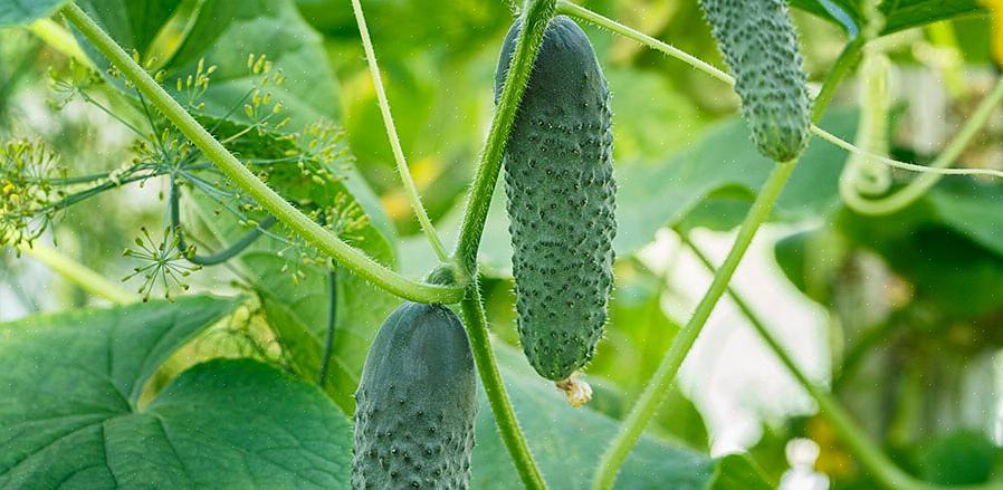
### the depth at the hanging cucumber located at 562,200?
55.4 cm

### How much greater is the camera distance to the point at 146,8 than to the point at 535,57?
11.6 cm

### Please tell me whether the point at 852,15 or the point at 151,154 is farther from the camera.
The point at 852,15

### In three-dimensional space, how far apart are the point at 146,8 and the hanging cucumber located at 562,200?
20.6 cm

